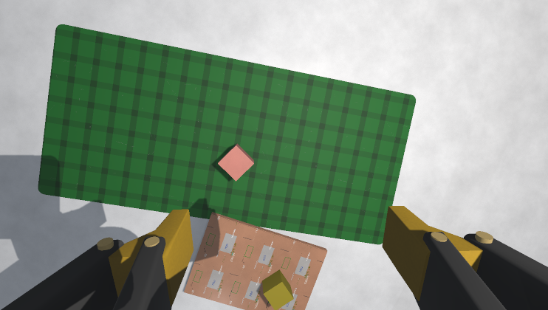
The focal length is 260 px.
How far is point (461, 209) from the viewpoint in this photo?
0.493 metres

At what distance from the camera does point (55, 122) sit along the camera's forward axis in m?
0.407

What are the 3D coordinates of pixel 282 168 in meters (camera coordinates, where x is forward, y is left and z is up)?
(0.452, -0.013, -0.023)

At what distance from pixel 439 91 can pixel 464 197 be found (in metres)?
0.197

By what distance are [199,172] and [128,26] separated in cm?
25.4

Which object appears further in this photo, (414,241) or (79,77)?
(79,77)

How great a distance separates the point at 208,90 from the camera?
0.424 m

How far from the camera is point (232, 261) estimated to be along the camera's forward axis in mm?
452

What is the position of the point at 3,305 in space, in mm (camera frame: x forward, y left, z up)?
(435, 453, -252)

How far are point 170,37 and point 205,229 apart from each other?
1.053ft

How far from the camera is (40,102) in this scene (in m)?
0.402

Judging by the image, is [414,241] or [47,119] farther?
[47,119]

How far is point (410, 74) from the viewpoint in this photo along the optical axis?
454mm

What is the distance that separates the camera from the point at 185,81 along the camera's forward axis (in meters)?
0.419

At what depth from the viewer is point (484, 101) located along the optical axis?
47.2cm

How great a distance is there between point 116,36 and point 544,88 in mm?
733
